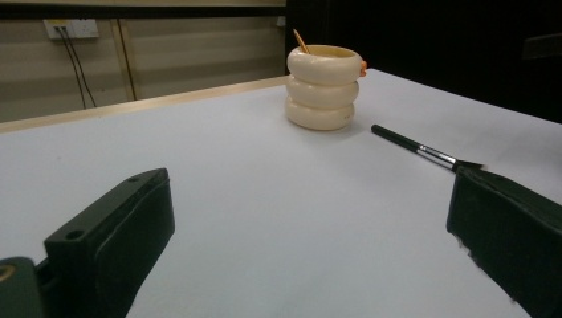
### What's the spatial distance between the surface at (493, 264) and the surface at (339, 244)? [centimeters]
15.9 centimetres

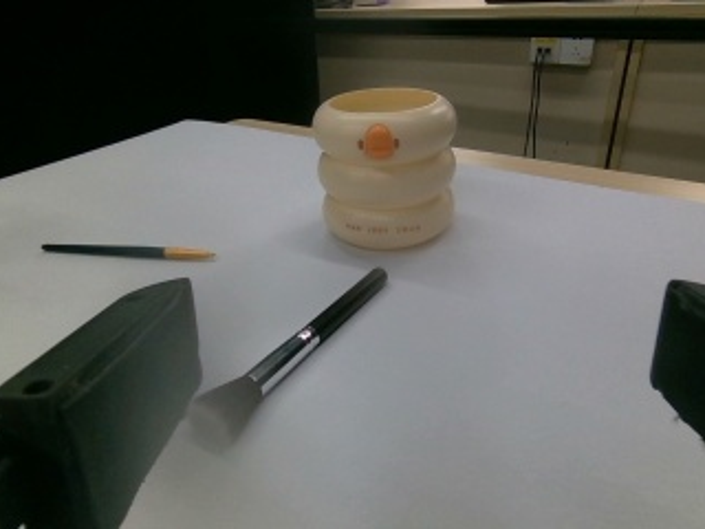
### What's the spatial distance between the surface at (540, 250) and the surface at (472, 285)? [centimeters]
6.9 centimetres

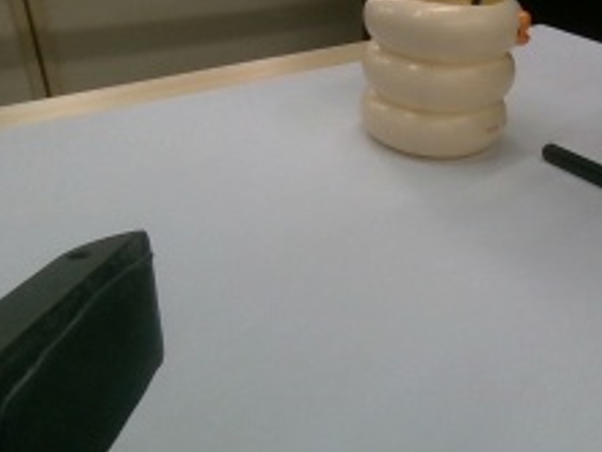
### What's the spatial distance between the surface at (83, 34) and the surface at (273, 25)? [centimeters]
53.0 centimetres

